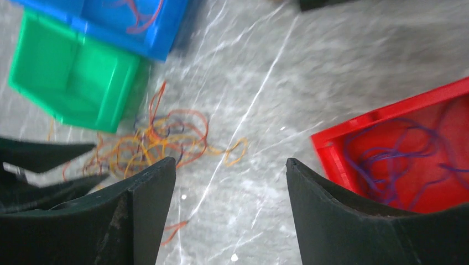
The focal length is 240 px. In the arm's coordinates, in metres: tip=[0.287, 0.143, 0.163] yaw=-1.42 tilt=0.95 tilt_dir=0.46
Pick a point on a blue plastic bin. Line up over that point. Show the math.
Blue plastic bin: pixel (103, 19)
Going straight down, the gripper lands at: (283, 148)
Error right in the image ~ -0.297 m
Error up in the image ~ 0.206 m
Image right, in the arm's axes = (cos(yaw), sin(yaw)) = (cos(-1.42), sin(-1.42)) = (0.150, -0.989)
Image up, in the arm's axes = (-sin(yaw), cos(yaw)) = (0.989, 0.150)
Move = error right * image right + error up * image up = -0.297 * (0.150, -0.989) + 0.206 * (0.989, 0.150) = (0.159, 0.325) m
Target = tip + move = (0.287, 0.143) + (0.159, 0.325) = (0.446, 0.468) m
Distance to move = sqrt(0.159**2 + 0.325**2) = 0.362 m
Lined up before the move (within 0.02 m)? 0.362 >= 0.02, so no
